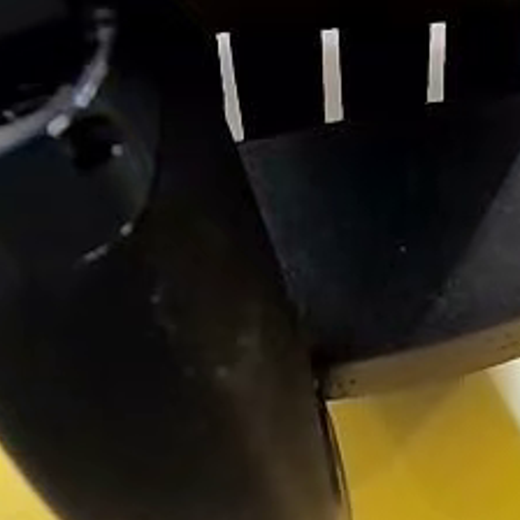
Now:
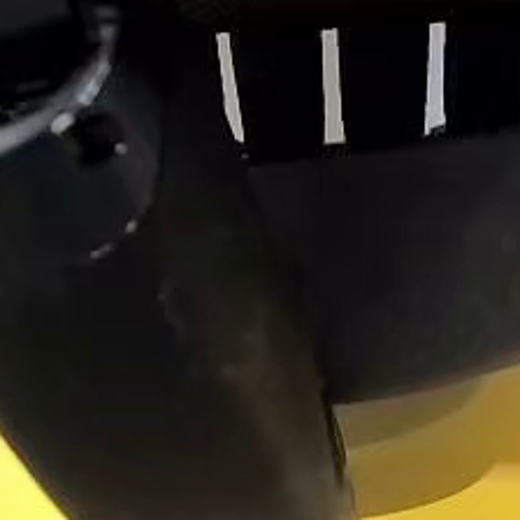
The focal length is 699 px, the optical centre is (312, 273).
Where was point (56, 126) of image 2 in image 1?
on the gripper
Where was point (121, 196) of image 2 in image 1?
on the gripper
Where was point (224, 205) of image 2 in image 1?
on the gripper
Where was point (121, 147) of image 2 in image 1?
on the gripper
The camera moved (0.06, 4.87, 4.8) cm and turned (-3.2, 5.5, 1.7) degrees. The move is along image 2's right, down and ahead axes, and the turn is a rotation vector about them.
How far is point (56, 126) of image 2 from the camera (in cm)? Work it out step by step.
Same point in image 1: it moves with the camera, so can't triangulate
Depth ≈ 5.2 cm
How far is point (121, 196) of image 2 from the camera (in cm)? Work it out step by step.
Same point in image 1: it moves with the camera, so can't triangulate
Depth ≈ 5.5 cm
